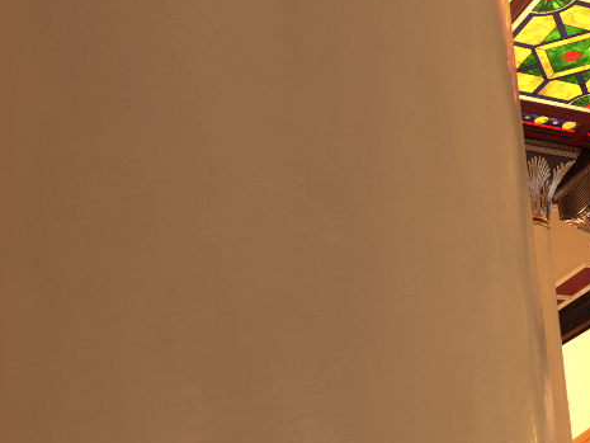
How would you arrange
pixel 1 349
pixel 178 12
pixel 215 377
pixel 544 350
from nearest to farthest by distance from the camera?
pixel 215 377 < pixel 1 349 < pixel 178 12 < pixel 544 350

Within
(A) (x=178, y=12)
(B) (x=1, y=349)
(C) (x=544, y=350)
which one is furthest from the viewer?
(C) (x=544, y=350)

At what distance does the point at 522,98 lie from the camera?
7.99m

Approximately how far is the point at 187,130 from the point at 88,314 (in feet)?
0.30

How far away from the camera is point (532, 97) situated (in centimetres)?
798

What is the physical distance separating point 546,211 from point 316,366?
7.71m

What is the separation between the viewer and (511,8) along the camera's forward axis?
704cm

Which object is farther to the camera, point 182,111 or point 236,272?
point 182,111

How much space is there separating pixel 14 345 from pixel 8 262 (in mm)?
39

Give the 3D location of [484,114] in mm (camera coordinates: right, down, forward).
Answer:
(96, -54, 577)

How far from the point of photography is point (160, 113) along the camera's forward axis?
50 centimetres

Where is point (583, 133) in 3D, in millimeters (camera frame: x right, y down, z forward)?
(2143, -662, 8369)

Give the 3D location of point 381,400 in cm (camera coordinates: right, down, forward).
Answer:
(4, 7, 46)

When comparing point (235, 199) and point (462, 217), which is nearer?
point (235, 199)

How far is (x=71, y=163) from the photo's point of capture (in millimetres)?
505

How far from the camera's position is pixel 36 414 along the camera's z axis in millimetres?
463

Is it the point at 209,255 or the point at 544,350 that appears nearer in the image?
the point at 209,255

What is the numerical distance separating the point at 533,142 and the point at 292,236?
7648 mm

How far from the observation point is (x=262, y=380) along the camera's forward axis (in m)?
0.45

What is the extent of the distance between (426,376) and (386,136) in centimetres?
11

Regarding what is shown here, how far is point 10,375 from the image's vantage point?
0.48 m

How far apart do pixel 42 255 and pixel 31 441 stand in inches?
3.2

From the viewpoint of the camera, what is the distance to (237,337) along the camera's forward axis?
457 millimetres
